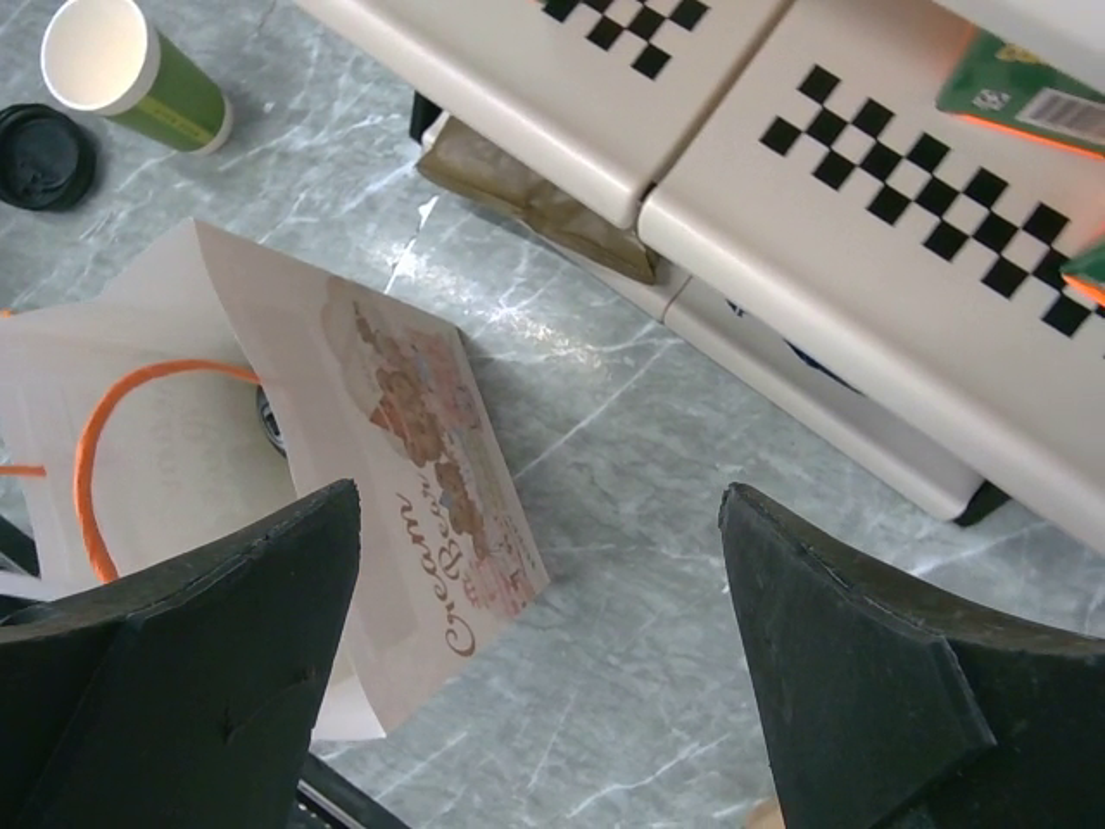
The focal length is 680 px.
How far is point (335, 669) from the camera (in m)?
0.245
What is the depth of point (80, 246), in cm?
60.3
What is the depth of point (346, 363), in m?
0.327
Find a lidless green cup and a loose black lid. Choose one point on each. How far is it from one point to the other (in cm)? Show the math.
Lidless green cup: pixel (130, 78), depth: about 47.5 cm
Loose black lid: pixel (38, 156), depth: about 59.4 cm
Gap across the image: about 15.8 cm
Depth gap = 59.4 - 47.5 = 11.9 cm
Total distance = sqrt(gap across the image^2 + depth gap^2) = sqrt(15.8^2 + 11.9^2) = 19.8 cm
